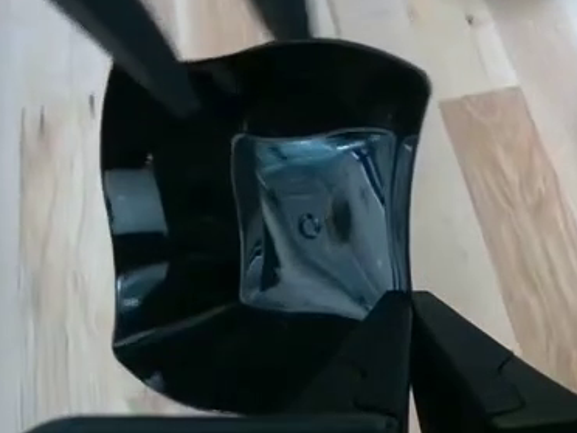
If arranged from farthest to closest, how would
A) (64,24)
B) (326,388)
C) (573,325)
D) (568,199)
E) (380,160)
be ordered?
(64,24)
(568,199)
(573,325)
(380,160)
(326,388)

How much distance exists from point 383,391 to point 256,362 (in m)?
0.075

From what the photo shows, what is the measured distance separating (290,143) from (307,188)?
0.041 ft

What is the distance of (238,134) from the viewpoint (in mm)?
137

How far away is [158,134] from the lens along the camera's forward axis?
143 mm

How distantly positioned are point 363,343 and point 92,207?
0.213 metres

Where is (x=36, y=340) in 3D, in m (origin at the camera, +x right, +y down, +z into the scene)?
(-0.110, 0.055, 0.239)

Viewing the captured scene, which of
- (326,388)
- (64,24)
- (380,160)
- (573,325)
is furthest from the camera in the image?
(64,24)

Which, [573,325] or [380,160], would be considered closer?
[380,160]

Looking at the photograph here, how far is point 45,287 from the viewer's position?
0.248 meters

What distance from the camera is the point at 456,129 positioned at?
0.248 m

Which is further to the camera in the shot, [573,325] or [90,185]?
[90,185]

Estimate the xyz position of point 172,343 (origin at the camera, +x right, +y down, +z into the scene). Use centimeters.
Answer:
(-3.0, 3.4, 14.0)

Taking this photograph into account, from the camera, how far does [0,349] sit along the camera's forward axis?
0.240m

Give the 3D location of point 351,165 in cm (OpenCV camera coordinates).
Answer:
(1.6, -1.3, 12.6)

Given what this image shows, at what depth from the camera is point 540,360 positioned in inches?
7.89

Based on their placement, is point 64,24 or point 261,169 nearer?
point 261,169

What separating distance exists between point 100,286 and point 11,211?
6.3 cm

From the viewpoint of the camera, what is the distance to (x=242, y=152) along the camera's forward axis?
13.7 cm

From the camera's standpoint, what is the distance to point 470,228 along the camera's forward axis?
0.227 m

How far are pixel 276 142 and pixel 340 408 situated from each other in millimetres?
86

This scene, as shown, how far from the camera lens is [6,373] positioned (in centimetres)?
23.5

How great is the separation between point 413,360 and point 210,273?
0.232 ft
